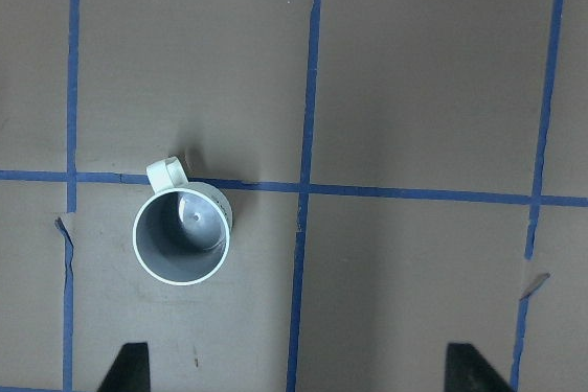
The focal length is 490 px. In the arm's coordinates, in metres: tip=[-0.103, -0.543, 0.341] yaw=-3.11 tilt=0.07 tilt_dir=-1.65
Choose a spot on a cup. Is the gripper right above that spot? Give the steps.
Cup: at (182, 228)
Where the gripper would land: (268, 219)
Error right in the image ~ -0.089 m
Error up in the image ~ -0.007 m
Image right, in the arm's axes = (cos(yaw), sin(yaw)) = (cos(-3.11), sin(-3.11)) = (-1.000, -0.032)
Image up, in the arm's axes = (-sin(yaw), cos(yaw)) = (0.032, -1.000)
Move = error right * image right + error up * image up = -0.089 * (-1.000, -0.032) + (-0.007) * (0.032, -1.000) = (0.089, 0.010) m
New position = tip + move = (-0.103, -0.543) + (0.089, 0.010) = (-0.014, -0.533) m
Length of the move = sqrt(0.089**2 + 0.010**2) = 0.090 m
Lined up (within 0.02 m)? 0.090 >= 0.02, so no
